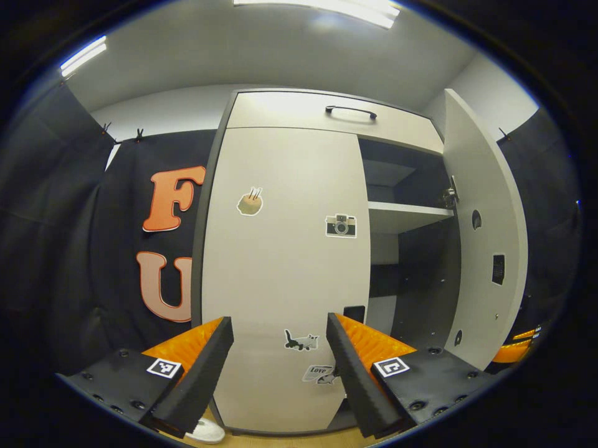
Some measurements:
Query: Which is further off, the shelf at column 409, row 215 or the cat sticker at column 301, row 341?
Result: The shelf
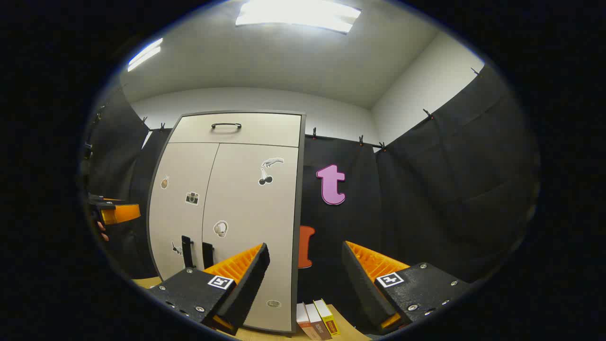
Query: Which is further off, the cabinet at column 245, row 209 or the point at column 342, row 230?
Result: The point at column 342, row 230
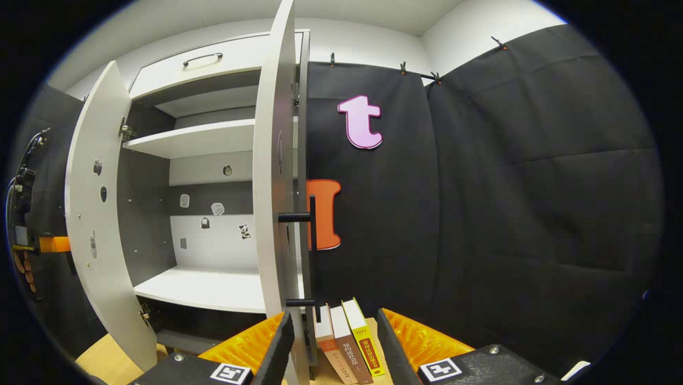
Query: Which is further off, the point at column 187, row 85 or the point at column 364, row 237?
Result: The point at column 364, row 237
